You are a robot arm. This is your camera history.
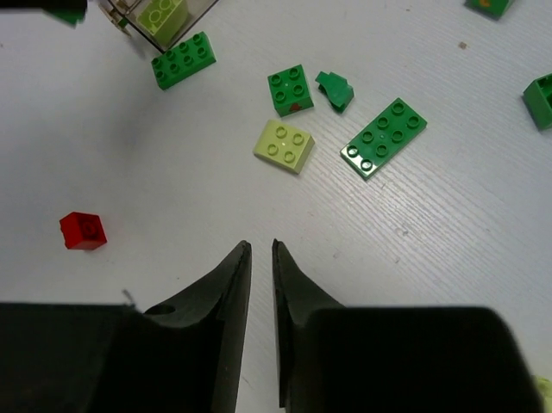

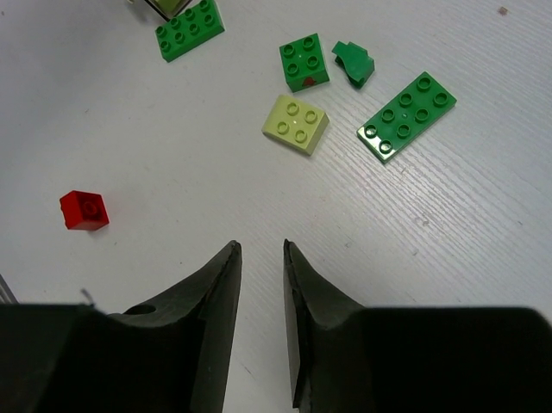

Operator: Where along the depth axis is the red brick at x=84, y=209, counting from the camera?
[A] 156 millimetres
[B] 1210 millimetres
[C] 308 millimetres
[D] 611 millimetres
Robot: C
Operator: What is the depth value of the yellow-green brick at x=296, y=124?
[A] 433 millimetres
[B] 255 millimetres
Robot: B
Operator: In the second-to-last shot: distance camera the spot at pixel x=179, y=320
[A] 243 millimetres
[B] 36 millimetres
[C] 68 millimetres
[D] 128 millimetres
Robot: C
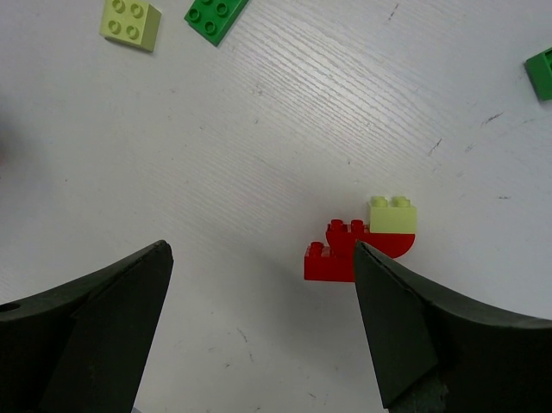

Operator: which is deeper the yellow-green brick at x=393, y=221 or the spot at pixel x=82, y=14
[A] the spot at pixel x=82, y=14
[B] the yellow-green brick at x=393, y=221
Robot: A
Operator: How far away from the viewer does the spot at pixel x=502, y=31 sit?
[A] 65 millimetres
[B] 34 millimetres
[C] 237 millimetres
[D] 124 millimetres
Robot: C
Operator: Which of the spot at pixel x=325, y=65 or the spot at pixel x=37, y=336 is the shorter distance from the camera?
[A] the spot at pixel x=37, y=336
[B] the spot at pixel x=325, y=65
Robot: A
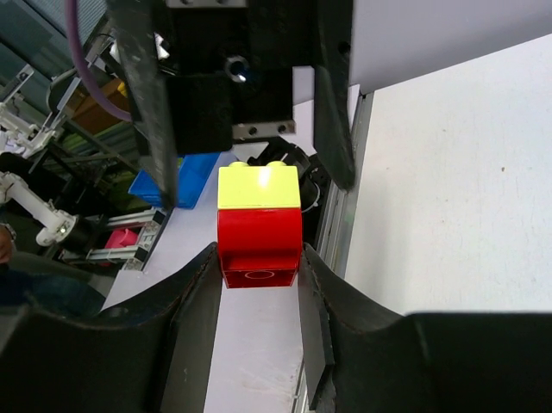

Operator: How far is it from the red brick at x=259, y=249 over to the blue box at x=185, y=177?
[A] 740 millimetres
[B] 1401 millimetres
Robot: A
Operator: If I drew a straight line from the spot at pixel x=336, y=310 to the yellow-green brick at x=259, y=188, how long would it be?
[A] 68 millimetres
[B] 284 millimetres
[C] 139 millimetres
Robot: A
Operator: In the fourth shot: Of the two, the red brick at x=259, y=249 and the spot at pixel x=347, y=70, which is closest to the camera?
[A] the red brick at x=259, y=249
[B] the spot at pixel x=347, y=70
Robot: A
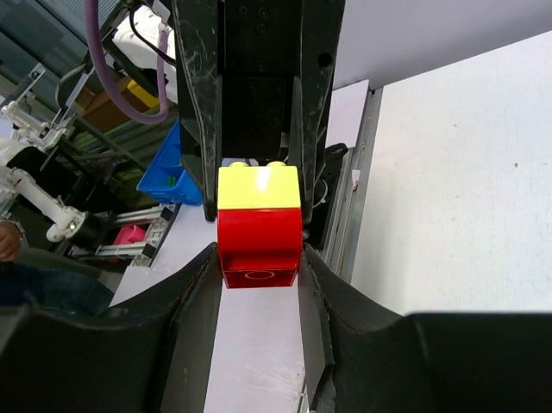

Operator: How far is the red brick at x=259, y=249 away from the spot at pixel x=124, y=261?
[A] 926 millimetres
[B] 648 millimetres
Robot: A
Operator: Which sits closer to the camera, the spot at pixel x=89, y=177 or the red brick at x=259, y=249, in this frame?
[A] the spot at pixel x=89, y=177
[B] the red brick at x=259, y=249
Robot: B
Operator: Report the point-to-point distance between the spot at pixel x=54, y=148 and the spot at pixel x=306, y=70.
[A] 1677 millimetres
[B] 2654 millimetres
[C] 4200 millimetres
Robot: B
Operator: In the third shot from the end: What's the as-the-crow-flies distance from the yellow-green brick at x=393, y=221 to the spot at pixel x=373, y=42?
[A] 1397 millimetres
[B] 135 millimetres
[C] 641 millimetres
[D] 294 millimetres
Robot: B
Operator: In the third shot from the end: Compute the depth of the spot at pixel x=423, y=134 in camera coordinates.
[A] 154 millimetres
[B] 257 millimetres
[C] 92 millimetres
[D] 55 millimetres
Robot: B
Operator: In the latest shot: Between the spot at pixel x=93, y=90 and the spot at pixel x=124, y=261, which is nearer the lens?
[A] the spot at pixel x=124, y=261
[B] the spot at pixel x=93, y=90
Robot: A
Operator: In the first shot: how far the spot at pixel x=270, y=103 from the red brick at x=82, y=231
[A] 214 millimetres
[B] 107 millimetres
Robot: A
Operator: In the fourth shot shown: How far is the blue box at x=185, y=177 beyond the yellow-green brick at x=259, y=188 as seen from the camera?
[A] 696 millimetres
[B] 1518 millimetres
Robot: A
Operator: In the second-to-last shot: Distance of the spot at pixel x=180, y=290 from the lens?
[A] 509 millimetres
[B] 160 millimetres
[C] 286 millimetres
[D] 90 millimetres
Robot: D
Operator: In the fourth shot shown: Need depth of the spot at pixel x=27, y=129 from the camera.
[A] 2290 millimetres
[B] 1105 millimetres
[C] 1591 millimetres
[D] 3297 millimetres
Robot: A
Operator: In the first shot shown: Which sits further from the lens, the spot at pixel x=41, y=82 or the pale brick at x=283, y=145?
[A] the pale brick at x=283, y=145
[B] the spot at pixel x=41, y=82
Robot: B
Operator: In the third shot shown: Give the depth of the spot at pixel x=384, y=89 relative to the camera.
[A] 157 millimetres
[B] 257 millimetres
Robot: B
